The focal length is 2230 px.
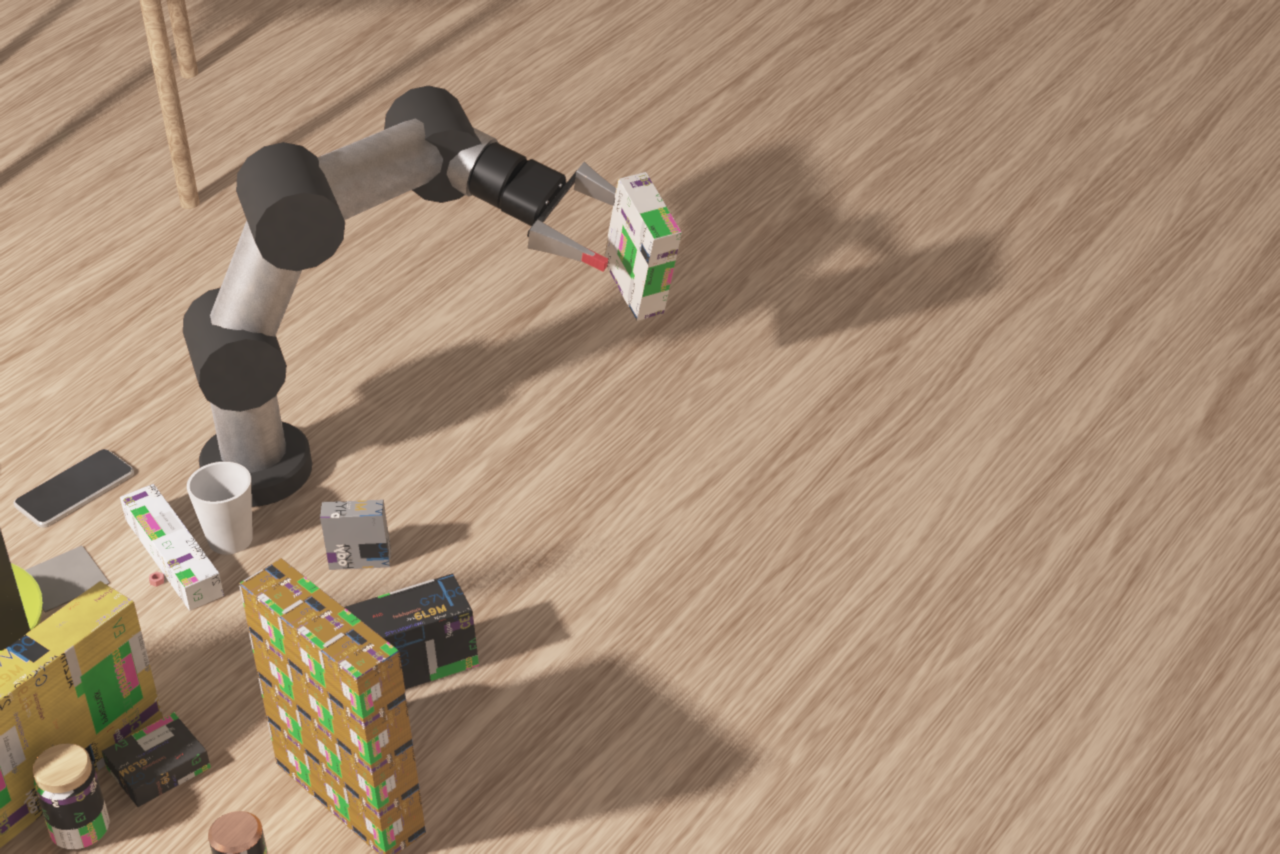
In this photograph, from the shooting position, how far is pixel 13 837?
235.2cm

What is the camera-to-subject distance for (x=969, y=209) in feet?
10.48

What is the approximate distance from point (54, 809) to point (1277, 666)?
133.2 centimetres

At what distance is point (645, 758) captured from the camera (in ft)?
7.90

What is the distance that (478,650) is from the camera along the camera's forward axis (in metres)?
2.54

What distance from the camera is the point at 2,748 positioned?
228.5 centimetres

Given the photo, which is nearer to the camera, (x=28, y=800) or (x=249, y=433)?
(x=28, y=800)

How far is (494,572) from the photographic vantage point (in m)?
2.64

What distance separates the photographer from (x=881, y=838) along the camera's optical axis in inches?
90.96

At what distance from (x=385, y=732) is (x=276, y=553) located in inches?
20.90

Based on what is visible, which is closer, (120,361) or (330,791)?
(330,791)

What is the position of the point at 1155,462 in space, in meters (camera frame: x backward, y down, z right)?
(-2.753, 0.044, 0.637)

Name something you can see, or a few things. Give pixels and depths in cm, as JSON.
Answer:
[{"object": "phone", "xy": [73, 488], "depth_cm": 277.6}, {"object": "tile", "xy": [65, 577], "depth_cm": 265.9}]

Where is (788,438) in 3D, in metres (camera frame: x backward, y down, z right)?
(-2.814, 0.015, 0.188)

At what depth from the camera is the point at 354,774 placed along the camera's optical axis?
2.26 metres

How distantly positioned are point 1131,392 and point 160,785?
4.304 feet

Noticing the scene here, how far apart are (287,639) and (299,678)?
0.164 ft

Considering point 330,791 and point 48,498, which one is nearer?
point 330,791
